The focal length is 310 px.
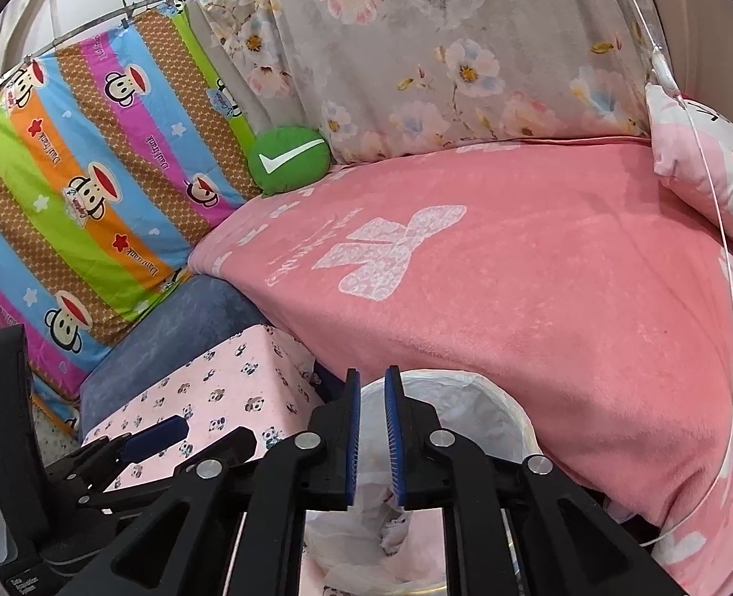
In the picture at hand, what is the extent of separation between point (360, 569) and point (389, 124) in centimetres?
110.8

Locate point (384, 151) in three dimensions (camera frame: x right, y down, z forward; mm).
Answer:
(66, -540, 1082)

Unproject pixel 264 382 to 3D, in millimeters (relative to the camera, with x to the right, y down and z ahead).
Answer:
(-158, 130, 462)

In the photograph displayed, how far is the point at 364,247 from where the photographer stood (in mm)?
580

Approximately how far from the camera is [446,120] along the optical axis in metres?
0.811

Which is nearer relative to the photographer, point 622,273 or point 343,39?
point 622,273

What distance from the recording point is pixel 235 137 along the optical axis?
1.134 m

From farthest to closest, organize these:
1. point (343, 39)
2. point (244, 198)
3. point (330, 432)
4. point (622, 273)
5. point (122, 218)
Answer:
point (244, 198) → point (122, 218) → point (343, 39) → point (622, 273) → point (330, 432)

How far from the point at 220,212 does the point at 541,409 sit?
1.267m

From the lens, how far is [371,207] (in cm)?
72.5

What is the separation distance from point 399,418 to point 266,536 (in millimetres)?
54

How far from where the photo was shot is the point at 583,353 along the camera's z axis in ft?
0.832

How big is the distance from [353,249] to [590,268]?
0.408 meters

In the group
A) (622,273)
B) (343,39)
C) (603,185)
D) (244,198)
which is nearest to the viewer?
(622,273)

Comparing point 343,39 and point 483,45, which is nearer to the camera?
point 483,45

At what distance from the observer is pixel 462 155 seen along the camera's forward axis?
0.783m

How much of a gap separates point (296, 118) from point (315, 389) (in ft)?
3.618

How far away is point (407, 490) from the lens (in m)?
0.065

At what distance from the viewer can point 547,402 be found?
10.36 inches

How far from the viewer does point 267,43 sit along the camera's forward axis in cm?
85.2

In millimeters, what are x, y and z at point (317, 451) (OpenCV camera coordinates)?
(-13, 39, 74)

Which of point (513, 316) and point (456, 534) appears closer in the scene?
point (456, 534)

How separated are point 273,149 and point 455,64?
81.7 centimetres
